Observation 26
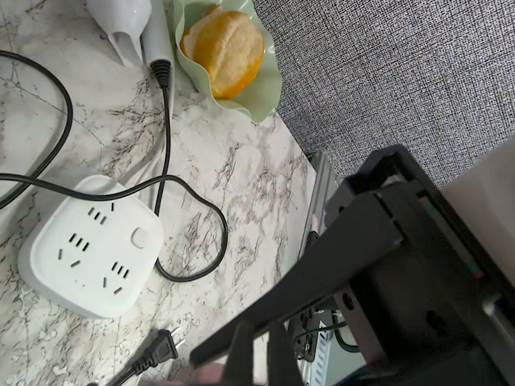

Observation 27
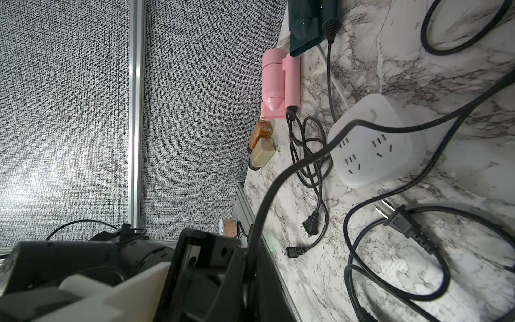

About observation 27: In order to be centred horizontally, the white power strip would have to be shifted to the left.
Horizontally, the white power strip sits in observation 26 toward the left.
